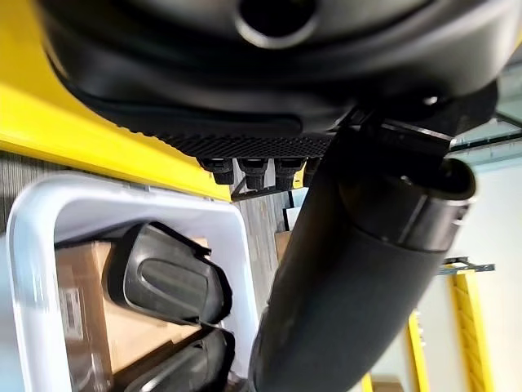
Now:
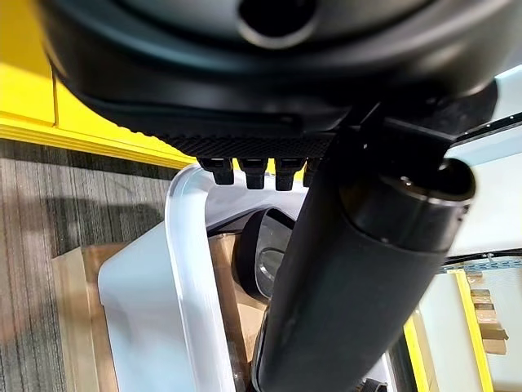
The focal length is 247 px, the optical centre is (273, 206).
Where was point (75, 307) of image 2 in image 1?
out of view
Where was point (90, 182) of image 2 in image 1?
out of view
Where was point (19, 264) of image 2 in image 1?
out of view
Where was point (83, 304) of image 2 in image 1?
out of view
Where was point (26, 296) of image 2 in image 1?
out of view
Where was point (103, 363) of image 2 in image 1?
out of view
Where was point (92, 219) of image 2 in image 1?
out of view
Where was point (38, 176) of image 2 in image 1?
out of view
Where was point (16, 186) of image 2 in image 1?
out of view
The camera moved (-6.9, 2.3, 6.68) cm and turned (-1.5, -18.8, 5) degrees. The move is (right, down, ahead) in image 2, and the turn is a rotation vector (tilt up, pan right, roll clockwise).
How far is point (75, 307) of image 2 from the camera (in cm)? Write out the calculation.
Match in image 1: out of view, so can't triangulate
Estimated depth ≈ 43.0 cm
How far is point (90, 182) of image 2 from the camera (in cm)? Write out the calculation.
Match in image 1: out of view, so can't triangulate
Estimated depth ≈ 53.3 cm
